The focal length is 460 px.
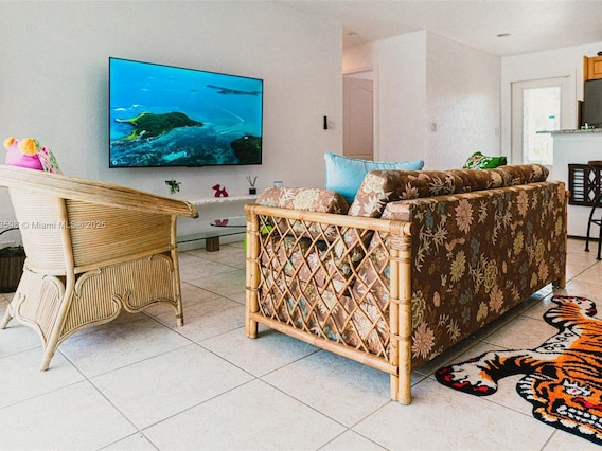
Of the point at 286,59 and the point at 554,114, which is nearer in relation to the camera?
the point at 286,59

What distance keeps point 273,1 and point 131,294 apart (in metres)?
3.70

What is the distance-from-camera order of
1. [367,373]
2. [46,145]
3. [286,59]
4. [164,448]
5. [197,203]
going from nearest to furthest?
1. [164,448]
2. [367,373]
3. [46,145]
4. [197,203]
5. [286,59]

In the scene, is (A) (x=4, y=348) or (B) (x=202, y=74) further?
(B) (x=202, y=74)

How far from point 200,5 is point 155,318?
3.05 meters

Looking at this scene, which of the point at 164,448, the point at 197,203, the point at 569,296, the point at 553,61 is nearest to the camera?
the point at 164,448

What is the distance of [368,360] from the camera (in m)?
1.67

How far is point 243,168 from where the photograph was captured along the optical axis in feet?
15.4

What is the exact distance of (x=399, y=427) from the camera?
1.44 meters

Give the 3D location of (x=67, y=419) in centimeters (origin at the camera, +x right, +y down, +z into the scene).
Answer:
(-76, 63, 150)

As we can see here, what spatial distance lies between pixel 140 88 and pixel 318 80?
2251 mm

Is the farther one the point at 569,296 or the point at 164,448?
the point at 569,296

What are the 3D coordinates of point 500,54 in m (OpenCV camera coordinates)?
(3.25, -2.78, 7.36)

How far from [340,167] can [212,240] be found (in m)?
2.52

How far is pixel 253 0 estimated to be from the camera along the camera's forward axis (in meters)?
4.54

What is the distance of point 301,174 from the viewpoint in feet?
17.2

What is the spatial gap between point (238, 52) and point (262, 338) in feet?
10.8

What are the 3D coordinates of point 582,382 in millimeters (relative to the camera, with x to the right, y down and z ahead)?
(1039, 582, 1668)

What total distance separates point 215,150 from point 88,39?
135cm

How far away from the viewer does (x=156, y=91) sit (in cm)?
384

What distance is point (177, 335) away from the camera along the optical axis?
7.36 ft

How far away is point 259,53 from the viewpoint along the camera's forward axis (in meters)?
4.71

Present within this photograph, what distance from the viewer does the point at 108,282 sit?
6.77 feet
